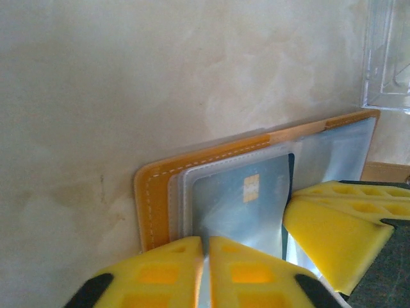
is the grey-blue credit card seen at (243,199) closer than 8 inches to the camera yep
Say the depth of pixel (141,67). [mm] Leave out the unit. 66
